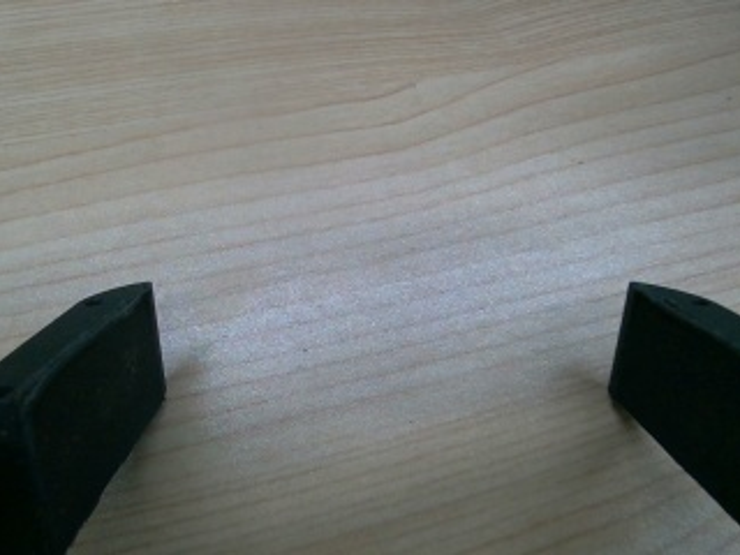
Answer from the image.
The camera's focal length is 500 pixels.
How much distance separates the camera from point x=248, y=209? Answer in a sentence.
Its depth is about 5.8 inches.

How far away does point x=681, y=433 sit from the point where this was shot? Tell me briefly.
Estimated at 3.4 inches.

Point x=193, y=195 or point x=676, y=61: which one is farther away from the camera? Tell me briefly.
Looks like point x=676, y=61.

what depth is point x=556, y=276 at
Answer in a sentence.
That's 5.6 inches.

